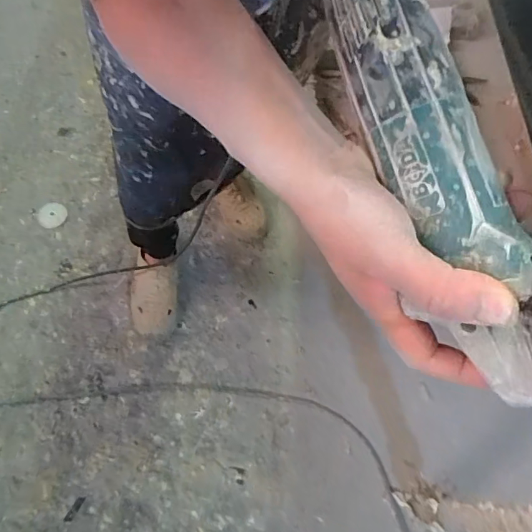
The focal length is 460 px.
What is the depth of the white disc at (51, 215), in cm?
121.5
